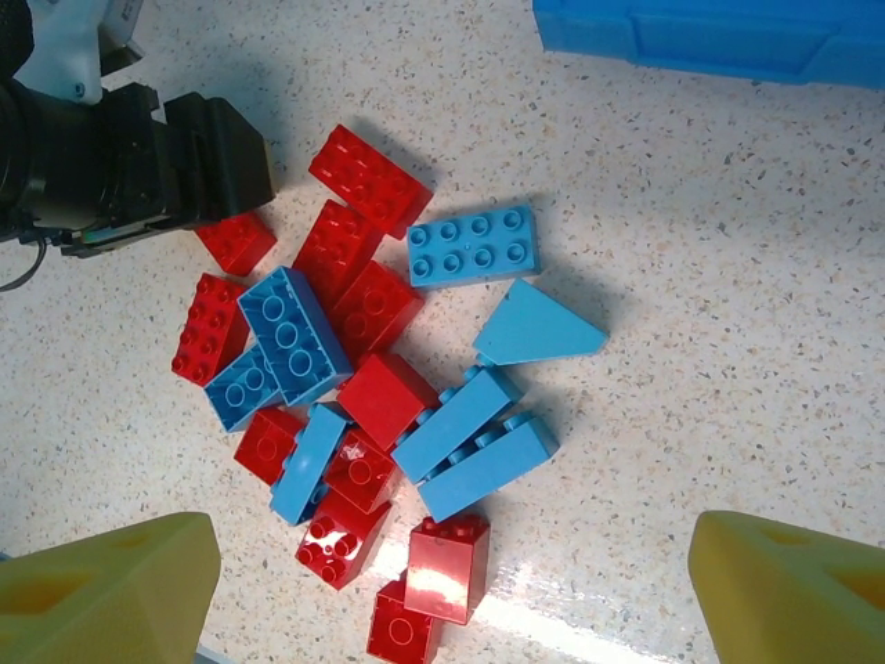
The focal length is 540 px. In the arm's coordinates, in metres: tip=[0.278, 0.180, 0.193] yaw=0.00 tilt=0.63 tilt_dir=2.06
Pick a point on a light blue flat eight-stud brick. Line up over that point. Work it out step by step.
Light blue flat eight-stud brick: pixel (473, 245)
Spot straight below the gripper: (571, 439)
Offset right in the picture ≈ -0.042 m
Offset up in the picture ≈ 0.095 m
Picture right, in the arm's axes = (cos(yaw), sin(yaw)) = (cos(0.00), sin(0.00)) = (1.000, 0.000)
Picture up, in the arm's axes = (-sin(yaw), cos(yaw)) = (0.000, 1.000)
Move = offset right * picture right + offset up * picture up = -0.042 * (1.000, 0.000) + 0.095 * (0.000, 1.000) = (-0.042, 0.095) m
Target = tip + move = (0.278, 0.180) + (-0.042, 0.095) = (0.236, 0.275) m
Length of the move = sqrt((-0.042)^2 + 0.095^2) = 0.104 m
Lined up to begin with (within 0.02 m)? 0.104 >= 0.02, so no
